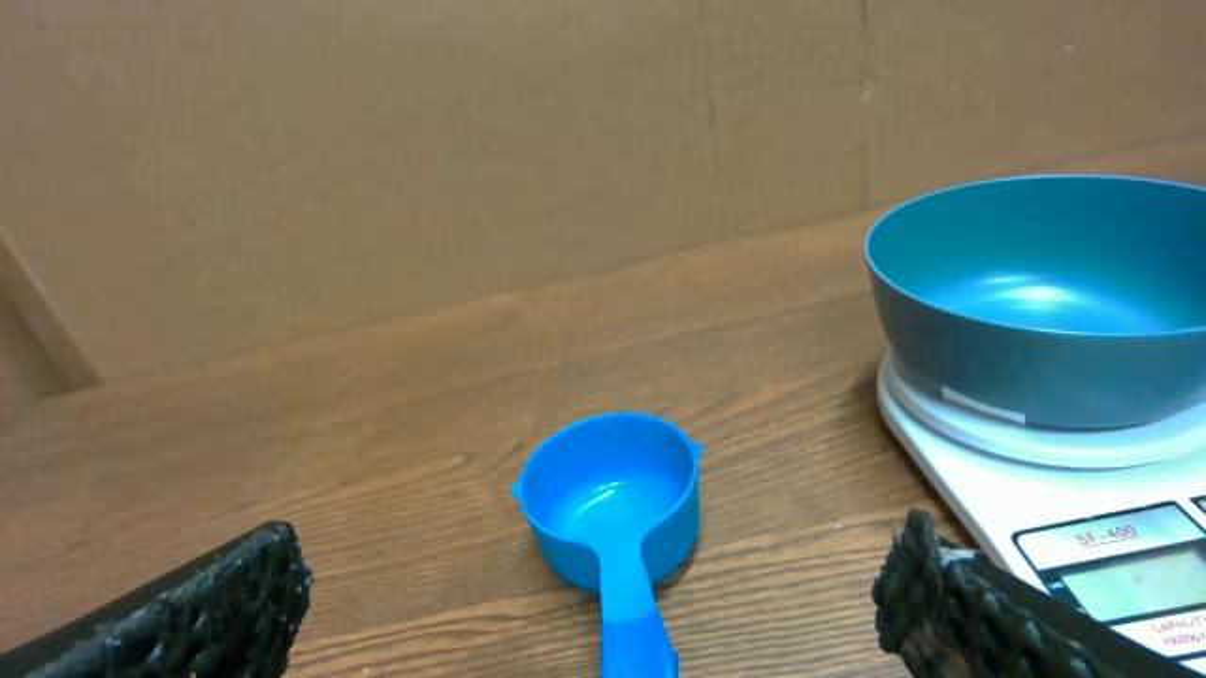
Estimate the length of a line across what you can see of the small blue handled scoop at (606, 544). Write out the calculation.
Real size ≈ 7.1 cm
Opposite edges: (540, 543), (694, 546)
Apparent size = √((694 − 540)² + (546 − 543)²) = 154 px
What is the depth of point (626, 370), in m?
0.453
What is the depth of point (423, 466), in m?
0.404
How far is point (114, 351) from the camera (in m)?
0.608
